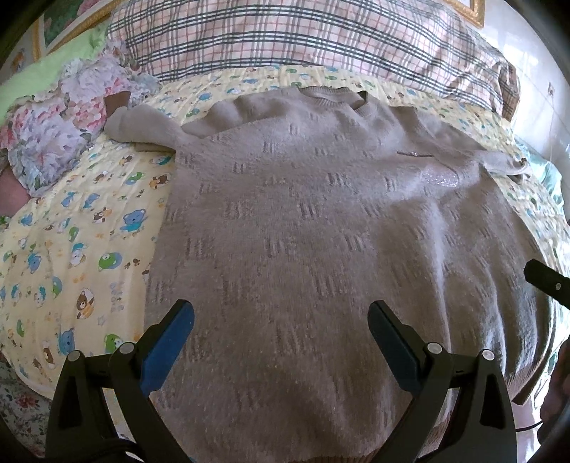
Can you tell how far the spot at pixel (125,280) is from the camera, in centimeters? Return JSON.
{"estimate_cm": 16.0}
how far the grey-brown knit sweater at pixel (314,228) from the spot at pixel (302,176)
Measure in centimeters. Return JSON.
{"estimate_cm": 6.8}
what is distance of the spot at pixel (294,110) to the camera
Measure in centimeters. Return JSON.
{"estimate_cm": 29.1}
